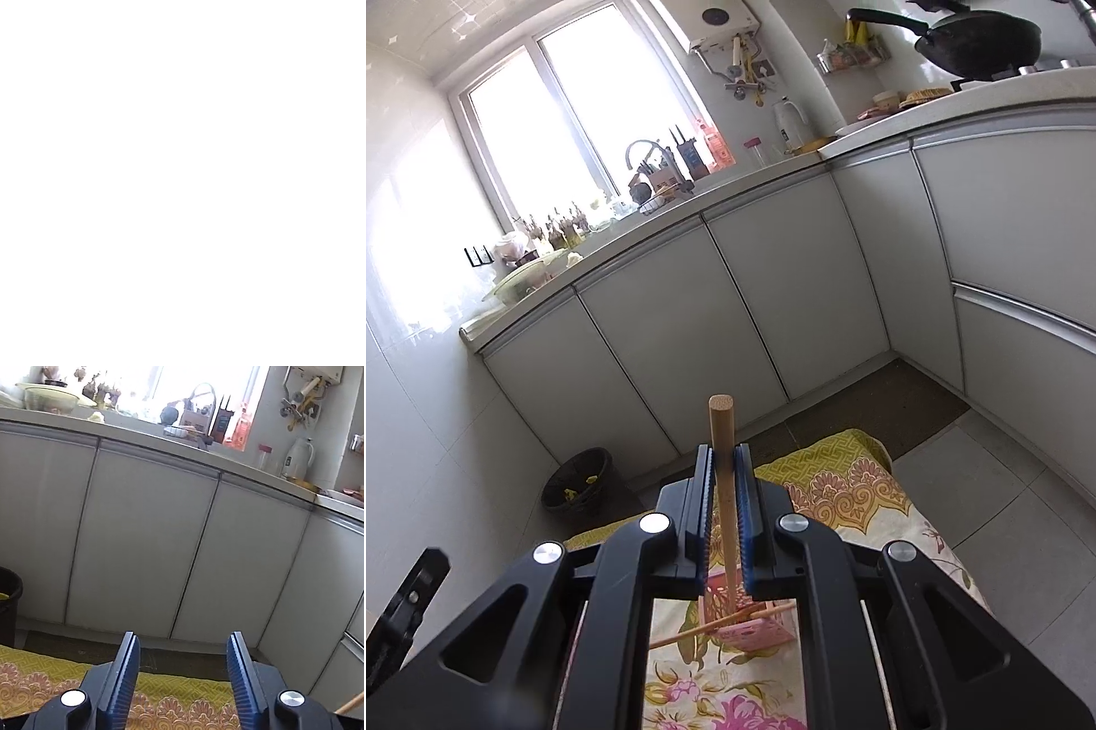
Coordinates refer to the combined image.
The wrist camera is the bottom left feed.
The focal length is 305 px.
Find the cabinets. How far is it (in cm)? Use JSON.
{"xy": [137, 550], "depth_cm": 100.0}
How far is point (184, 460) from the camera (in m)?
0.925
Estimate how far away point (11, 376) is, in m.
0.802
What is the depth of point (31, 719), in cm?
7.2
